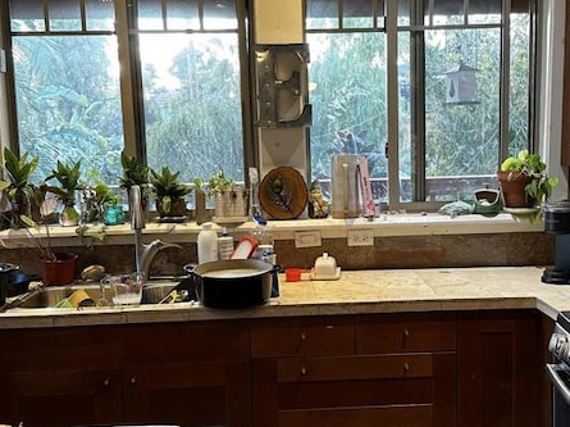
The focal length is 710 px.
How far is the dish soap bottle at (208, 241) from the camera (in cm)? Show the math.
Opposite edges: (206, 222), (206, 263)
True size ≈ 17.0 cm
Apparent size = 263 - 222 = 41 px
Depth = focal length × true size / apparent size = 710 × 17.0 / 41 = 294.4 cm
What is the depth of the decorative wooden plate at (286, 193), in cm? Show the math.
Opposite edges: (283, 166), (283, 221)
True size ≈ 24.9 cm
Apparent size = 221 - 166 = 55 px
Depth = focal length × true size / apparent size = 710 × 24.9 / 55 = 321.4 cm
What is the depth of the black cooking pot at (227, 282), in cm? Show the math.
Opposite edges: (193, 285), (272, 285)
True size ≈ 28.7 cm
Apparent size = 272 - 193 = 79 px
Depth = focal length × true size / apparent size = 710 × 28.7 / 79 = 257.9 cm
